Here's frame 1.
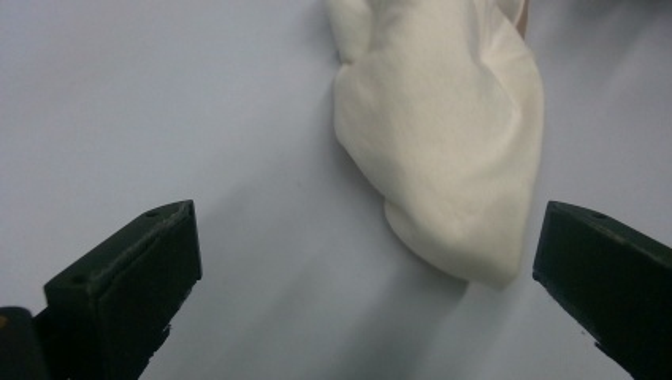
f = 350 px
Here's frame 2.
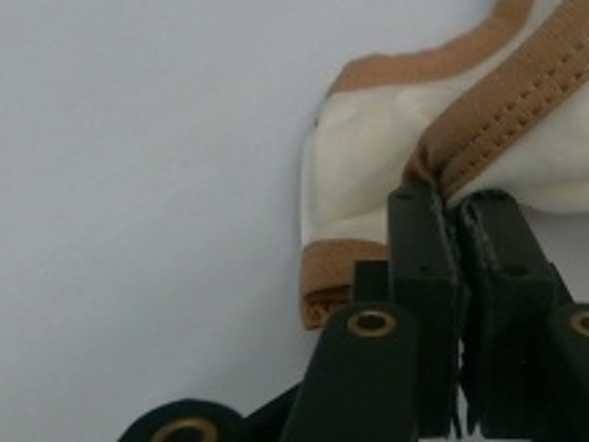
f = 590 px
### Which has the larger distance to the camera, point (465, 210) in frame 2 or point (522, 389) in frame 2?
Point (465, 210) in frame 2

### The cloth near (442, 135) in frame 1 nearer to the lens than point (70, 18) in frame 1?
Yep

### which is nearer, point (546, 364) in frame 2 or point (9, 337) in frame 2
Point (546, 364) in frame 2

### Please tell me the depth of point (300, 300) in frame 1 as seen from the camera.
Roughly 132 millimeters

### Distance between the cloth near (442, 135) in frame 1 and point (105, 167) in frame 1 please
Roughly 147 millimeters

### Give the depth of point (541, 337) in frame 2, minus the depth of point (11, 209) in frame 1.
-74 millimeters

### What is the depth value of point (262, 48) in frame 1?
Roughly 196 millimeters

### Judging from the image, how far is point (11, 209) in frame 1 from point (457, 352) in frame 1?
Roughly 189 millimeters

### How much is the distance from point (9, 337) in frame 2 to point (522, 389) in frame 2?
Roughly 117 millimeters

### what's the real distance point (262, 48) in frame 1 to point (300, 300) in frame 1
Roughly 142 millimeters

